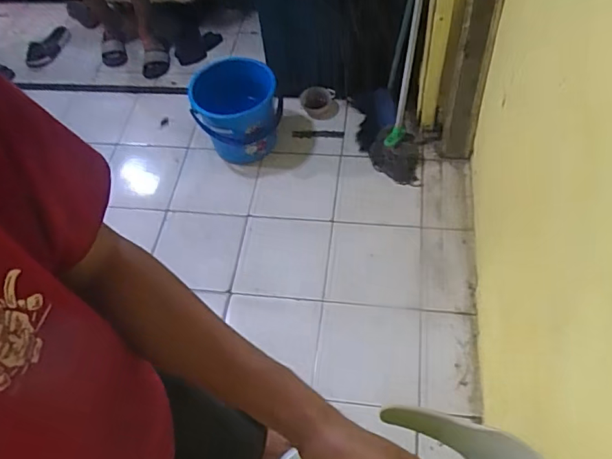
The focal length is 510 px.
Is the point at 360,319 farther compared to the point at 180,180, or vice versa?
the point at 180,180

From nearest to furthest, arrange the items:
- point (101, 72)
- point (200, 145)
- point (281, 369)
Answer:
point (281, 369)
point (200, 145)
point (101, 72)

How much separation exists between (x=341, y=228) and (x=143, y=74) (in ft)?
3.571

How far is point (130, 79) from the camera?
212.4 centimetres

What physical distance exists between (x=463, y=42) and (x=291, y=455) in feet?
4.157

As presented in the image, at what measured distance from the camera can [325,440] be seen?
38.9 centimetres

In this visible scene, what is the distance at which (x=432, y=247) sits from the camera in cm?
161.7

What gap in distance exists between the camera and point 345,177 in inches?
71.71

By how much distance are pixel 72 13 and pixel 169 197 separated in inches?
45.71

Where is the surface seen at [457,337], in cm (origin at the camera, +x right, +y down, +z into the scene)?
(42.9, 30.6, 144.9)

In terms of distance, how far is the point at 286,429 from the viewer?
0.418 metres

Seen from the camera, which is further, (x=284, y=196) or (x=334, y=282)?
(x=284, y=196)

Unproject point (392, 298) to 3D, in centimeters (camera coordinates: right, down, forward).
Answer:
(25.8, 20.6, 153.1)

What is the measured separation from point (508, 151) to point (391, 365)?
0.771 m

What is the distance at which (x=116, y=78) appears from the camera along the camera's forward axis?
2.143m

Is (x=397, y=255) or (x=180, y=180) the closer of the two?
(x=397, y=255)

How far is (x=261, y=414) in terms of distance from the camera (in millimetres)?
420

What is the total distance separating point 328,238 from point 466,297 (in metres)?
0.457

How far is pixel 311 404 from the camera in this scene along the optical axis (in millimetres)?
408

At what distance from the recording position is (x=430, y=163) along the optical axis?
5.821ft

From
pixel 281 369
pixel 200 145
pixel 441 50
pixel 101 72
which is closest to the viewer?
pixel 281 369

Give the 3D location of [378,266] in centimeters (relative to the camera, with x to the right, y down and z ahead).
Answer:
(22.5, 11.6, 159.4)

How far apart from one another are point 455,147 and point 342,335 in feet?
2.469
